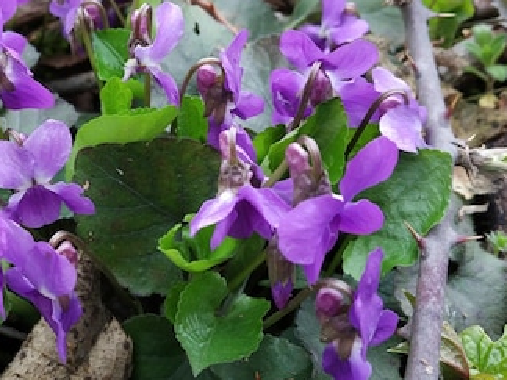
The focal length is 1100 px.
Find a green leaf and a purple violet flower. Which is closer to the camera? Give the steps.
Green leaf: pixel (143, 204), depth ≈ 17.3 cm
Purple violet flower: pixel (357, 338), depth ≈ 14.3 cm
Compare the depths: 14.3 < 17.3
Answer: purple violet flower
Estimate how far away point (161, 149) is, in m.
0.165
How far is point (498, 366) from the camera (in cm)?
15.9
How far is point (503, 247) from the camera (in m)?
0.186
